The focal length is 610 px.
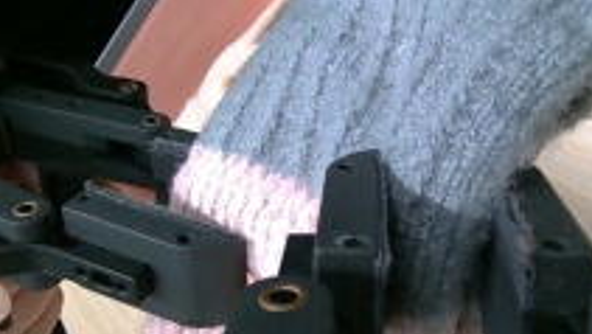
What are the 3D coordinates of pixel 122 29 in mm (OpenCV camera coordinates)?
(-118, -95, 435)

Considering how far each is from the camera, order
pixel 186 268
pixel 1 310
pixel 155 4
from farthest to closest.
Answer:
pixel 155 4 → pixel 1 310 → pixel 186 268

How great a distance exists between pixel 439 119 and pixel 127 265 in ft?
0.254

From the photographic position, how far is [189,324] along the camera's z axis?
0.141m

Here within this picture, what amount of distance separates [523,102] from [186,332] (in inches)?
3.99

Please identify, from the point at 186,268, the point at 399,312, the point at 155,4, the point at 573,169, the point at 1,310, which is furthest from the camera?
the point at 155,4

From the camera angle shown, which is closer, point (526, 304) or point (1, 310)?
point (526, 304)

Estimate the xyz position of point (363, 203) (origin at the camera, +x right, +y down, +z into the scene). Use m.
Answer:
(0.009, 0.005, 0.082)

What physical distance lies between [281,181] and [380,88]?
0.098 feet

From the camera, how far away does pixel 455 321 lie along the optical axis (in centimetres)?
10.4

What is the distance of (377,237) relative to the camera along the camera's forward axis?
74 mm

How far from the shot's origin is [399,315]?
0.368 ft

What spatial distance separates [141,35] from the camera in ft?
1.447

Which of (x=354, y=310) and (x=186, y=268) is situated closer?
(x=354, y=310)

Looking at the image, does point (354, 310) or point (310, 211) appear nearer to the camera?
point (354, 310)

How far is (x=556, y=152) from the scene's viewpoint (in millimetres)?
262

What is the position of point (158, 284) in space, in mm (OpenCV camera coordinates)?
(-30, 26, 141)

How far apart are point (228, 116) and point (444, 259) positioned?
2.71 inches

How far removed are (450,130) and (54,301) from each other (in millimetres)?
167

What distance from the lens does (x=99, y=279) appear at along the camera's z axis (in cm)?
14.2

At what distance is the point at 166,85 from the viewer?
0.461m

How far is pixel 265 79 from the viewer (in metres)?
0.138
